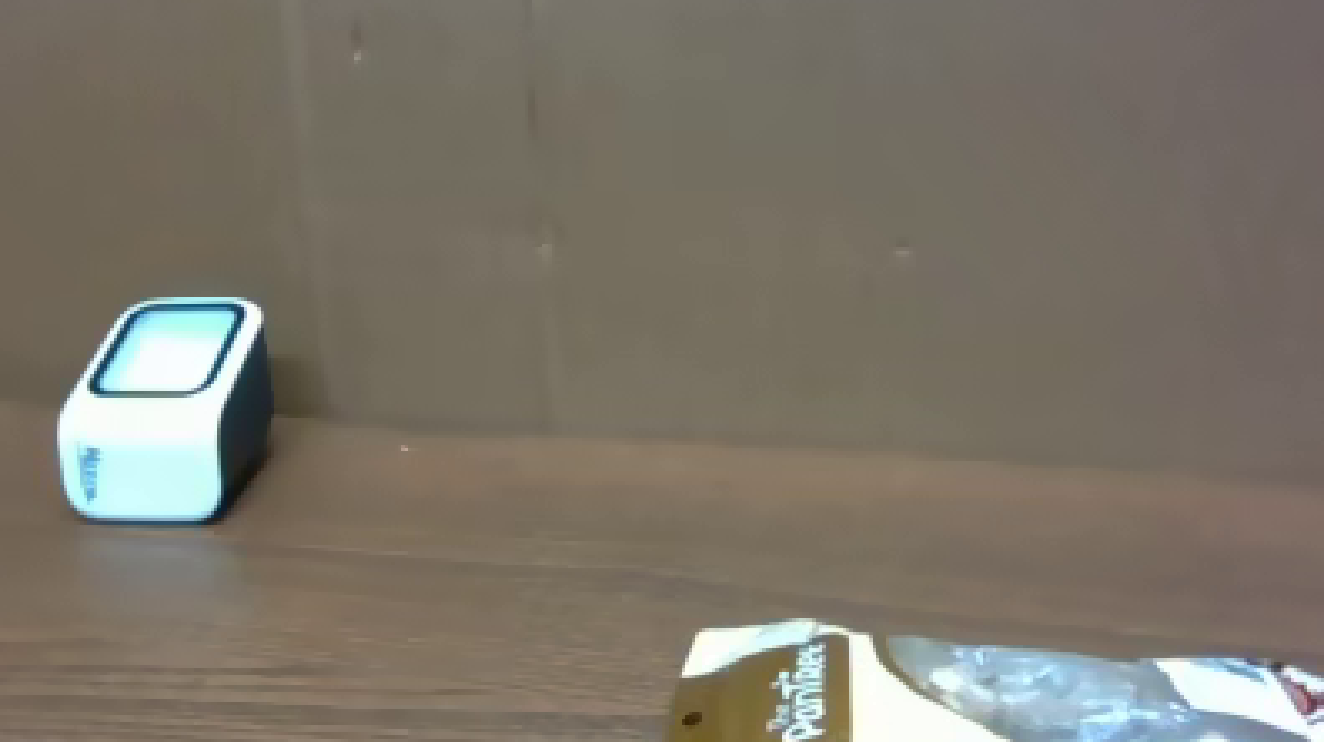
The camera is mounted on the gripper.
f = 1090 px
From the point of view of a person staring straight into this camera, is the white barcode scanner toward their right or left?
right
If you pull the white barcode scanner toward the centre of the photo, on which side of it are you, right or left?
right
